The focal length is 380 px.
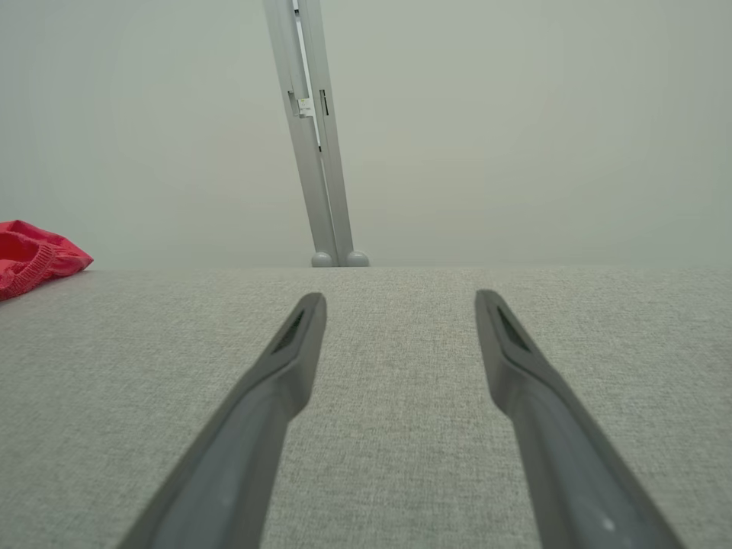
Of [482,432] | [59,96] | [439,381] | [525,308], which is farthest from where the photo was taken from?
[59,96]

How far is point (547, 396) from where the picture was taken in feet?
0.24

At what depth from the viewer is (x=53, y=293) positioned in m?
0.36

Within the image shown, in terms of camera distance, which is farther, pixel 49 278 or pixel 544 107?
pixel 544 107

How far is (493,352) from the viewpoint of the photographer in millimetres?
89

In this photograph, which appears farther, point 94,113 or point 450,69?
point 94,113

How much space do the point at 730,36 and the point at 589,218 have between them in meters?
0.27

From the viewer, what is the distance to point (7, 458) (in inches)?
7.36

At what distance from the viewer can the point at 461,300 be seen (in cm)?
27.1

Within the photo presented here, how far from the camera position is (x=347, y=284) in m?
0.31

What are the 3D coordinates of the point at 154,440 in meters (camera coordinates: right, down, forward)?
(-0.102, 0.080, 0.186)

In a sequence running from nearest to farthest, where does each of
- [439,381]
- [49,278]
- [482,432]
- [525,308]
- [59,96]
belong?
[482,432] → [439,381] → [525,308] → [49,278] → [59,96]

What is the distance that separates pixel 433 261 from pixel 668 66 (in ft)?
1.36

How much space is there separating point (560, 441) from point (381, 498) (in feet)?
0.34

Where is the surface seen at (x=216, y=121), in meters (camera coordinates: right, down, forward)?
(-0.236, -0.243, 0.606)

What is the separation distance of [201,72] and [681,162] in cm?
70.9

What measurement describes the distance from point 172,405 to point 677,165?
652mm

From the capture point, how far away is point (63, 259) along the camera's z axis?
1.347 feet

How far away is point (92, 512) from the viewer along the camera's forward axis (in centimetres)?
15.7

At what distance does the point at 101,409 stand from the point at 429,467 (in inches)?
7.02

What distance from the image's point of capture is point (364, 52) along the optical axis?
51.7 cm

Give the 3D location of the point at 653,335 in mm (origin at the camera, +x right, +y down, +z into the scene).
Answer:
(170, 36, 211)

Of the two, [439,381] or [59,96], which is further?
[59,96]
